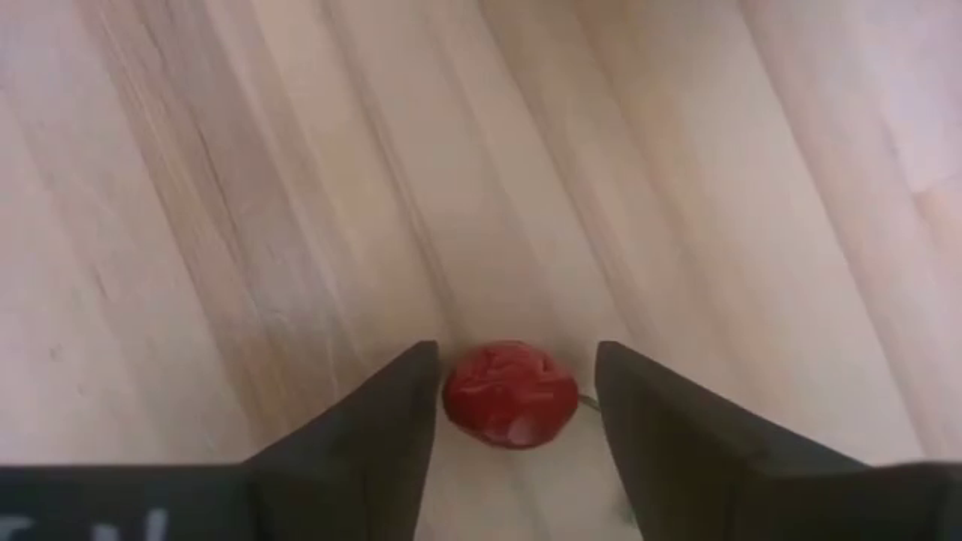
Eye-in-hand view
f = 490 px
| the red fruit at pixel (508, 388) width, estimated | 2 centimeters. |
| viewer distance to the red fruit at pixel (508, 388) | 9 centimeters. |
